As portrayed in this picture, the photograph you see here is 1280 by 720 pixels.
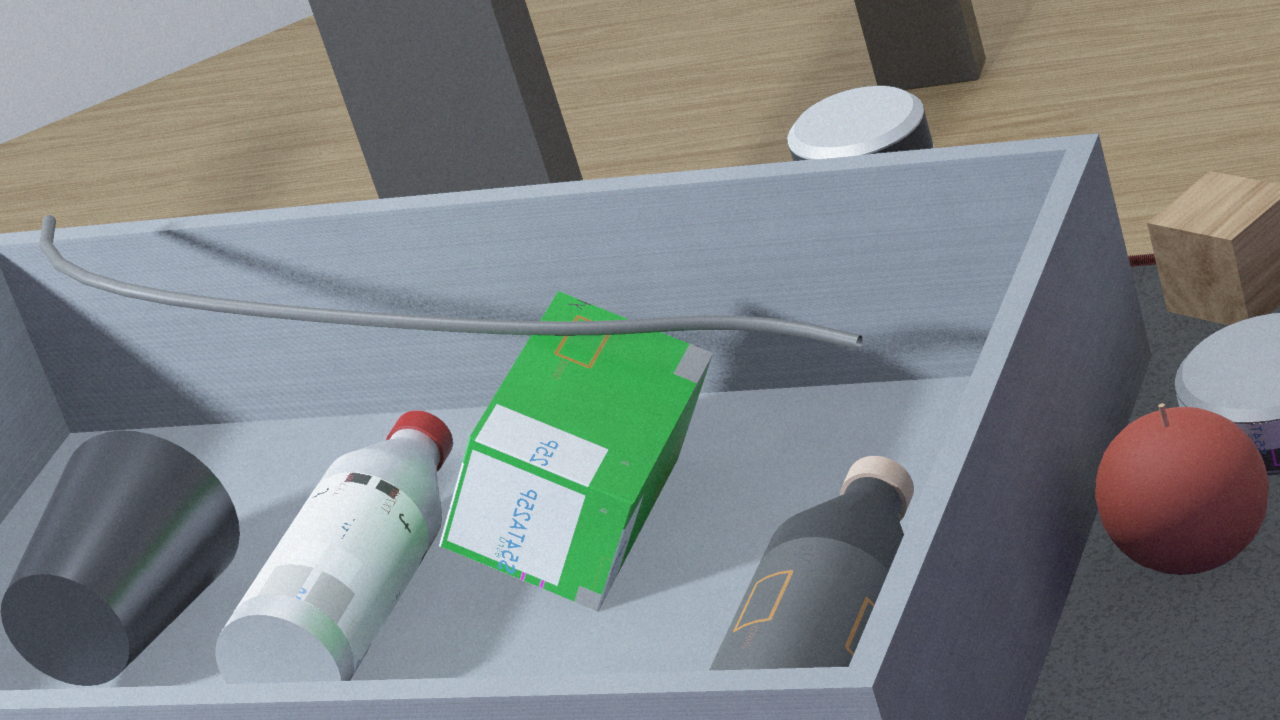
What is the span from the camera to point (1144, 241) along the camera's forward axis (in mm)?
3605

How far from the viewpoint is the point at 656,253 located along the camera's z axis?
166.1 cm

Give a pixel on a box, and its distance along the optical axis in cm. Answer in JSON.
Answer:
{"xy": [574, 454], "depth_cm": 153.3}

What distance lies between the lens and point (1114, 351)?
1.564m

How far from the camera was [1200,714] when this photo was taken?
138.2 centimetres

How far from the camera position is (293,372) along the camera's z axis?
177.4 centimetres

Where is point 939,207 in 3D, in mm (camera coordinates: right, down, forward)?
(137, -70, 1596)

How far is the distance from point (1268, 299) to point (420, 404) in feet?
1.412

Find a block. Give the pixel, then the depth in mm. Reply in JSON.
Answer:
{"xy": [1220, 249], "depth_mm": 1600}

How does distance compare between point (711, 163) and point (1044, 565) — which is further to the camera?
point (711, 163)

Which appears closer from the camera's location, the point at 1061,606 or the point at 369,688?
the point at 369,688

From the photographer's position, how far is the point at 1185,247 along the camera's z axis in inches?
63.65

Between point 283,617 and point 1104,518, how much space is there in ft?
1.177

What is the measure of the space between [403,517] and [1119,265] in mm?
346

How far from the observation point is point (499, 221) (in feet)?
5.510

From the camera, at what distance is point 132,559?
1583mm

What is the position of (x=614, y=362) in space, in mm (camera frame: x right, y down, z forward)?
(-12, 1, 1588)

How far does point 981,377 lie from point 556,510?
221mm

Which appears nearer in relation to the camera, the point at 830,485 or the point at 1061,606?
the point at 1061,606
